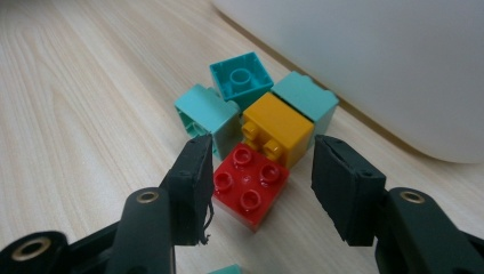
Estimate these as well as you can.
<question>Would the red brick located at x=248, y=186 go between two walls 1.7 cm apart? True or false?</question>
<answer>False</answer>
<question>How far from the red brick located at x=248, y=186 is the yellow brick located at x=276, y=127 in centimetres? Digits only.</question>
<answer>3.2</answer>
<question>The red brick located at x=248, y=186 is how far from the camera in centimetres? Digits only.</question>
<answer>11.9</answer>
<question>From the camera, how far is the yellow brick located at x=276, y=127 in centimetres? Digits only.</question>
<answer>12.2</answer>
